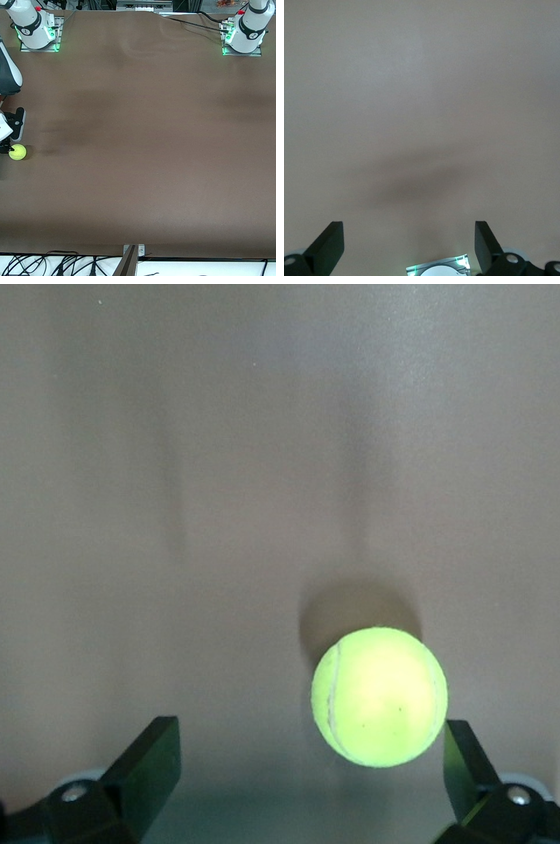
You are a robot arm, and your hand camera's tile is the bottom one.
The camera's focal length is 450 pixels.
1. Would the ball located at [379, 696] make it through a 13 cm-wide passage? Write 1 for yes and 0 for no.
1
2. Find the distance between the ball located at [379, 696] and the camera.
189 mm
